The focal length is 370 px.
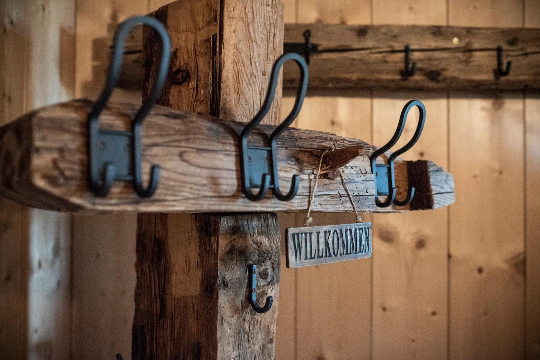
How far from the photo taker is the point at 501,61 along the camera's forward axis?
3.57 feet

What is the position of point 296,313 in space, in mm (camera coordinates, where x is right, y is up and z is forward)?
(80, -408, 1139)

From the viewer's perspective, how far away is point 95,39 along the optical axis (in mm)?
1062

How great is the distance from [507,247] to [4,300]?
55.4 inches

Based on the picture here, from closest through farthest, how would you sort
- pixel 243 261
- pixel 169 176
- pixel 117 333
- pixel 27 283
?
pixel 169 176 → pixel 243 261 → pixel 27 283 → pixel 117 333

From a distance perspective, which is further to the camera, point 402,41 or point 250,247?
point 402,41

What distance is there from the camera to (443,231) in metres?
1.18

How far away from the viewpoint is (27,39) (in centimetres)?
91

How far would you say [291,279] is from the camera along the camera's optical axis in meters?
1.14

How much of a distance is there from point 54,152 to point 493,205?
1.24 metres

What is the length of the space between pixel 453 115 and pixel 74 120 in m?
1.13

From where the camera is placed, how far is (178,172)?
1.51 feet

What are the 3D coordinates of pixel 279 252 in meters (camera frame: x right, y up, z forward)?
(0.02, -0.13, 0.69)

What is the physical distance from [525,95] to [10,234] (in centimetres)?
152

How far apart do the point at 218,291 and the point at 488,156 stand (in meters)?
1.01

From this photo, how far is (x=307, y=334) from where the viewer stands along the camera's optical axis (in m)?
1.14

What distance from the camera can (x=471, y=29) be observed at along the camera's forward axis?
3.63 ft

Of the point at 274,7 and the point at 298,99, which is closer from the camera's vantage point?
the point at 298,99

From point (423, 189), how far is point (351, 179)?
0.23 metres

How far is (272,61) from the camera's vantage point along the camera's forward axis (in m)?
0.68

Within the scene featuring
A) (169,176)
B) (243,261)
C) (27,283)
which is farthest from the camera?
(27,283)

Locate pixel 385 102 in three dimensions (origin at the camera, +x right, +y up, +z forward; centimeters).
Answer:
(36, 24, 117)

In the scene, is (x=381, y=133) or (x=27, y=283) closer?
(x=27, y=283)
